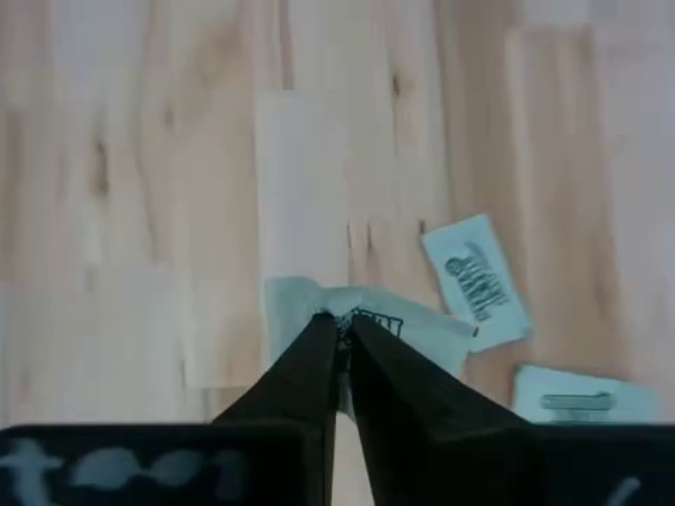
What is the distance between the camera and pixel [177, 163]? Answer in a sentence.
I'd say 0.227 meters.

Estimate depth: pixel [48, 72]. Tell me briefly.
0.230 meters from the camera.

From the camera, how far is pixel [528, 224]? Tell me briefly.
About 0.232 meters from the camera.

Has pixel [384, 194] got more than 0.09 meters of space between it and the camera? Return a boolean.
true

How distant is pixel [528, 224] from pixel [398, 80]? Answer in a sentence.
I get 0.097 meters.

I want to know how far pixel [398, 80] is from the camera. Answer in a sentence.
That's 0.237 meters.

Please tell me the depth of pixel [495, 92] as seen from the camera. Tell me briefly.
About 0.239 meters from the camera.

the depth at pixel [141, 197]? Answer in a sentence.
It's about 0.224 meters away.

